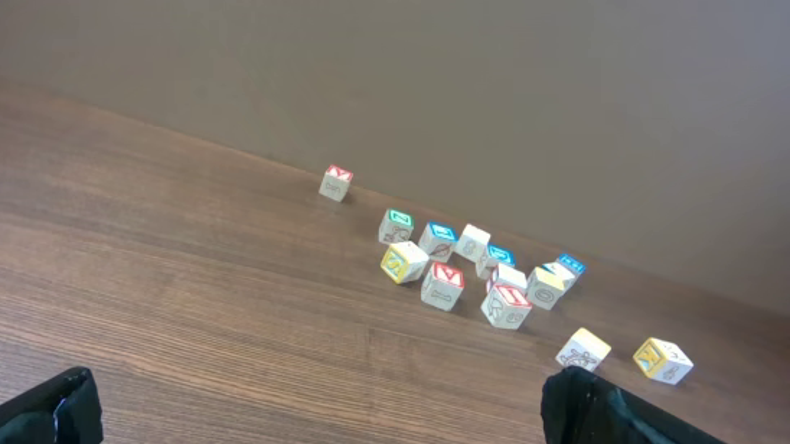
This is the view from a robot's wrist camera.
[request] If your gaze crosses the photo side to side and lands on the cream cube at pixel (586, 349) later than the red-edged block at pixel (446, 273), which edge is it heading toward, right or left?
[reply] Right
[request] Dragging the mouse pointer from the red-edged block at pixel (446, 273) to the cream cube at pixel (586, 349) in this image, which way would it move, right or left?
[reply] Right
[request] With y pointing up, when moving the mouse from the cream cube at pixel (586, 349) to the red-edged block at pixel (446, 273), is the vertical offset positive or negative?
[reply] Positive
